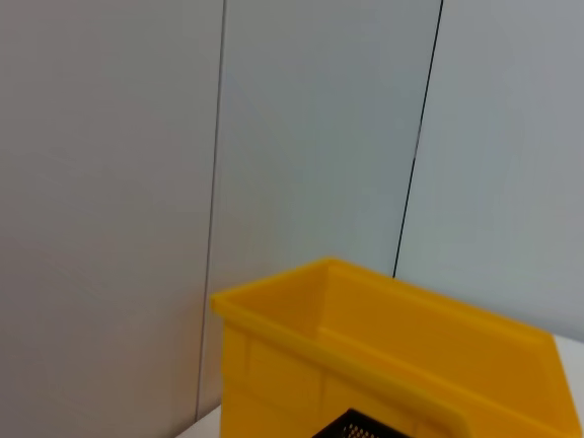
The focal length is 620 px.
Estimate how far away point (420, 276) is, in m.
0.81
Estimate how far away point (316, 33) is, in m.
0.50
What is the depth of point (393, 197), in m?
0.75
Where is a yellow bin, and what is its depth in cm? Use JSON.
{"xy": [398, 355], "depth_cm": 47.9}
